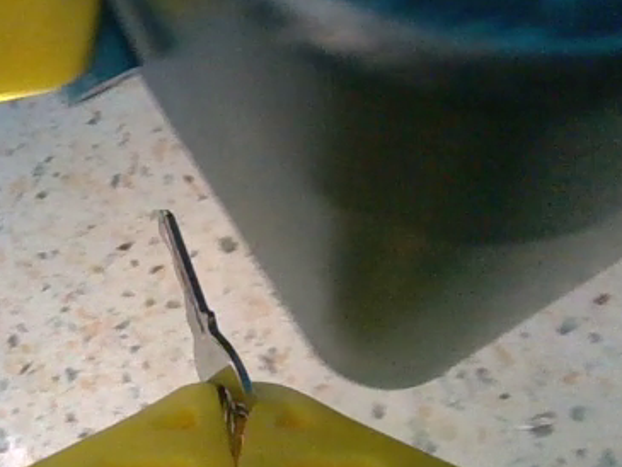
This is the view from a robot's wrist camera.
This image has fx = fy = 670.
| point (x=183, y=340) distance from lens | 0.130m |
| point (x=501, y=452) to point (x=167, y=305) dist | 0.065m |
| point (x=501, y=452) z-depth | 0.114m |
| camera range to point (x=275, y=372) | 0.125m |
